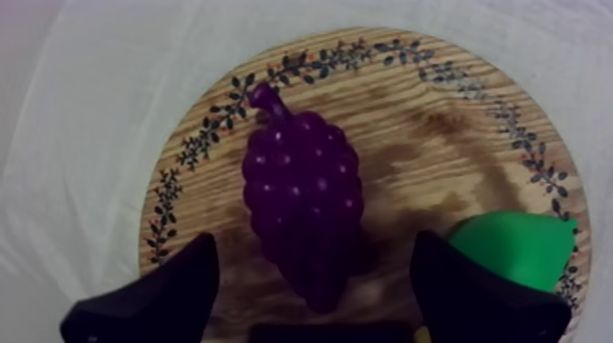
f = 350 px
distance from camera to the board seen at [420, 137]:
9 in
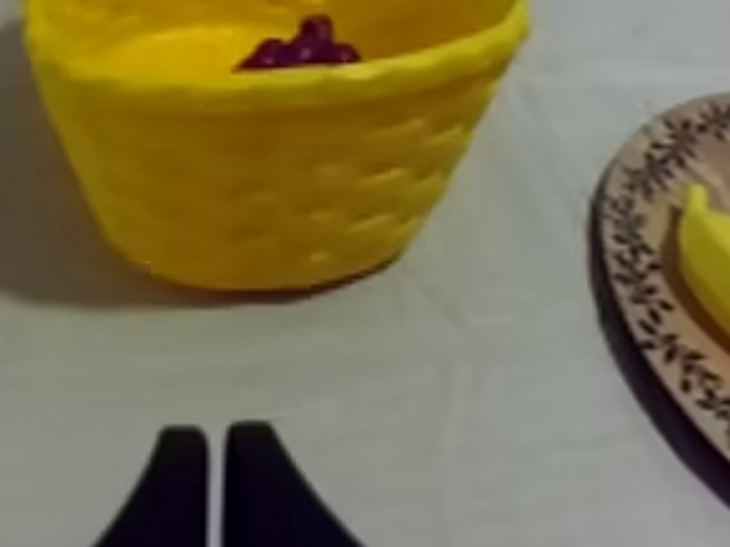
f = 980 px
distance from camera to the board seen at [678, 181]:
19 in
